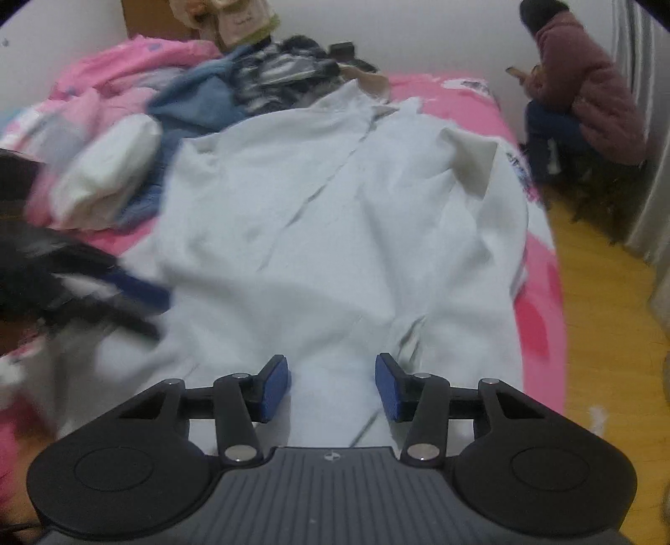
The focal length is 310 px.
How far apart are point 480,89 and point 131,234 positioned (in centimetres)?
84.4

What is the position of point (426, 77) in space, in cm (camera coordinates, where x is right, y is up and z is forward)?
(27.7, 61.4, 75.3)

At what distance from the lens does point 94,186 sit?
0.967 ft

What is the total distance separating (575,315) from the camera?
27.99 inches

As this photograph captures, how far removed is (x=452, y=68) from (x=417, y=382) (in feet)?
5.707

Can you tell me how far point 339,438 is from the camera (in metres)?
0.116

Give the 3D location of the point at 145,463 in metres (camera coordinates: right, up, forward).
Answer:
(-0.037, -0.035, 0.045)

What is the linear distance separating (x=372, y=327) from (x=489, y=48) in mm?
1700

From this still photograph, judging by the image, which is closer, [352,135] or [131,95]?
[352,135]

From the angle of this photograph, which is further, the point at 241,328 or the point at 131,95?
the point at 131,95

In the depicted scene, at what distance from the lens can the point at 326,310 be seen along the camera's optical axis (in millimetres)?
176

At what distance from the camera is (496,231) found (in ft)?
0.642

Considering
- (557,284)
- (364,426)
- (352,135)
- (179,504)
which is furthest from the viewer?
(352,135)

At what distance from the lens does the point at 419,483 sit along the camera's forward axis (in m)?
0.046

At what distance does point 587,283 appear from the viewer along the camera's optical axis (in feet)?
2.548

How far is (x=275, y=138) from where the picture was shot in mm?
368

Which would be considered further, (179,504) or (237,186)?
(237,186)

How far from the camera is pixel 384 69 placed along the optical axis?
139.3 cm

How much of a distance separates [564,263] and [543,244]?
86.1cm

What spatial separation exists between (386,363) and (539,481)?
2.95 inches

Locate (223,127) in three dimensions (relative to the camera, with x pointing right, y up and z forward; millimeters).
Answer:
(-160, 228, 394)

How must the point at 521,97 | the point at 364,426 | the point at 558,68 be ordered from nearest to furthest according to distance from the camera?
1. the point at 364,426
2. the point at 558,68
3. the point at 521,97

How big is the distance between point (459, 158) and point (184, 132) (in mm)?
390
